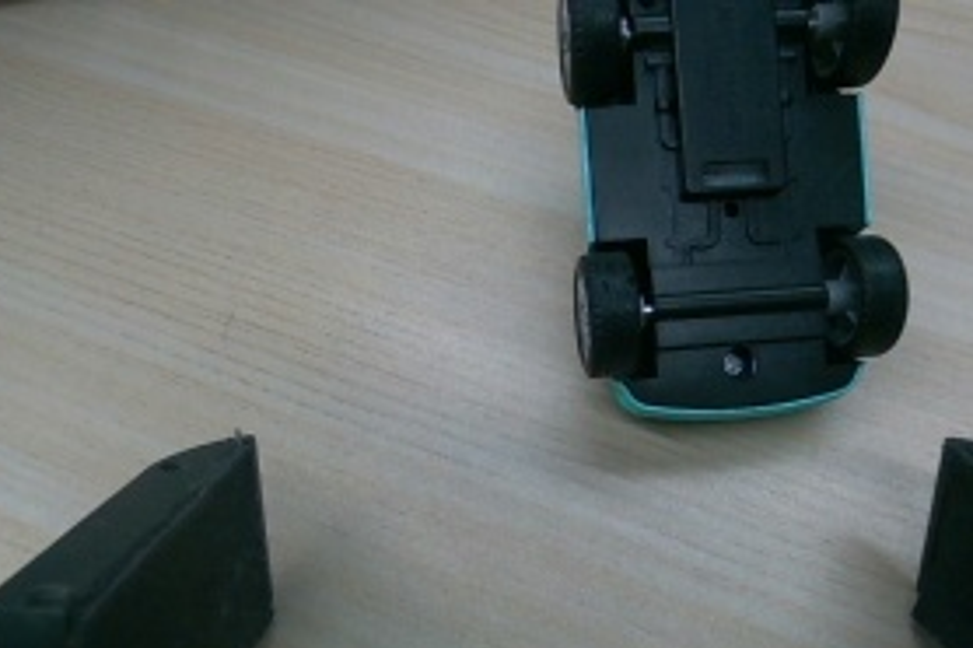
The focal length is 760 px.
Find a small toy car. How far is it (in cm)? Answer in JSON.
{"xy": [740, 288], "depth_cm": 10.1}
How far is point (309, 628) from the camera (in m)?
0.099
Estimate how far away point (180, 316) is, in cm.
12.3
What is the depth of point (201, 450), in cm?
8.0
